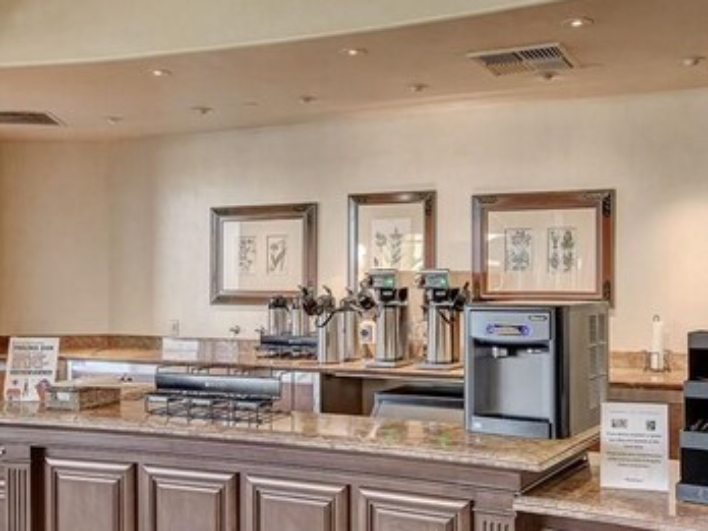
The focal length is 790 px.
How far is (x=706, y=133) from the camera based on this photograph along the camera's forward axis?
15.8 ft

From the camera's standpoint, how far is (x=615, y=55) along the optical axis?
408cm

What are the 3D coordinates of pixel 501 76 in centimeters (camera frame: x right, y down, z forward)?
(84, -107, 450)

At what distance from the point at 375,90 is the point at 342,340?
5.50 feet

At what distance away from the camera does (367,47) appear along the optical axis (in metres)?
3.94

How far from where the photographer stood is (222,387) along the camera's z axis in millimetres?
3127

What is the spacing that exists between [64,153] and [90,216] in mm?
556

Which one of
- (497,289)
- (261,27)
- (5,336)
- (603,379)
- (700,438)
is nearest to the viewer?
(700,438)

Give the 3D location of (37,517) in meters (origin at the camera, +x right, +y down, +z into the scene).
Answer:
(-1.25, 1.00, 3.17)

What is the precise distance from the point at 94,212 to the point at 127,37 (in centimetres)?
292

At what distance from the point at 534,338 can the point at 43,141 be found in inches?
208

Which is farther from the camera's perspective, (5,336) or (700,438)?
(5,336)

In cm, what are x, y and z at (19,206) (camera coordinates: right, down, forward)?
(-276, -48, 667)

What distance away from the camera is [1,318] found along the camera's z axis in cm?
661

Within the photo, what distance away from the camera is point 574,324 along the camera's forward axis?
2.62 meters

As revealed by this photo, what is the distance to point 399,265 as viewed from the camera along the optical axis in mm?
5711

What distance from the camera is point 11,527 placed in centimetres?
318

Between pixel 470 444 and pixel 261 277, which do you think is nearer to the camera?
pixel 470 444

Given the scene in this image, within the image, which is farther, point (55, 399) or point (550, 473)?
point (55, 399)

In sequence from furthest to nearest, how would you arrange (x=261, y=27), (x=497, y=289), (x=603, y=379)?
(x=497, y=289)
(x=261, y=27)
(x=603, y=379)

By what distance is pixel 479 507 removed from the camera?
2.43 m

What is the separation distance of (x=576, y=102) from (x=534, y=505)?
11.4 ft

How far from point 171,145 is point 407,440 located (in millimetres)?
4582
